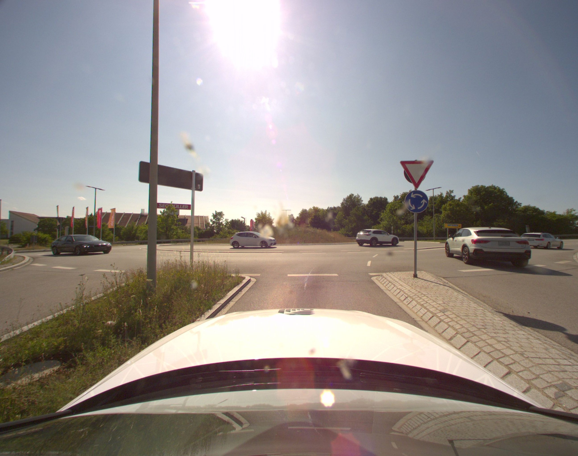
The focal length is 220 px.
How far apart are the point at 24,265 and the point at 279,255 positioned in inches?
466

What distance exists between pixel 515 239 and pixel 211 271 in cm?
1038

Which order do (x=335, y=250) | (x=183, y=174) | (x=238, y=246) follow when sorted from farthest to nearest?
(x=238, y=246) > (x=335, y=250) > (x=183, y=174)

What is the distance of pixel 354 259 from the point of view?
414 inches

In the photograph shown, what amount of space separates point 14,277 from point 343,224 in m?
60.4

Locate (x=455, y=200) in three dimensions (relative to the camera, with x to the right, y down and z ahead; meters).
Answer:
(34.70, -5.46, 46.19)

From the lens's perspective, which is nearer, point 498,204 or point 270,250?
point 270,250

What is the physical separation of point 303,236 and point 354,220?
33.4 meters

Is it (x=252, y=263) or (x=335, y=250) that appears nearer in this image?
(x=252, y=263)

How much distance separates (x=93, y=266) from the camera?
930 cm

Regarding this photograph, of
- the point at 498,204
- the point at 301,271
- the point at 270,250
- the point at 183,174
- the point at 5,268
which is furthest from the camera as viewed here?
the point at 498,204

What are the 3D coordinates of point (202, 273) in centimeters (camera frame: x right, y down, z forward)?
(-220, 112, 524)

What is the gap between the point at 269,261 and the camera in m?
9.84

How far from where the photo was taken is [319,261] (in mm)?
9849

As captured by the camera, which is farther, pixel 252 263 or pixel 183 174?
pixel 252 263

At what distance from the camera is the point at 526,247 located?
7.75m

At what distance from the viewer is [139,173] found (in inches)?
202

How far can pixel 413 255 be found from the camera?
1195cm

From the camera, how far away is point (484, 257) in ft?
26.8

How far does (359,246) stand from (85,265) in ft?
56.7

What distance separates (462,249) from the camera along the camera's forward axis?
9.43 metres

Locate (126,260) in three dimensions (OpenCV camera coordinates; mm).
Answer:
(-8783, 1742, 11375)

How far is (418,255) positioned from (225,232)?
52.0 m
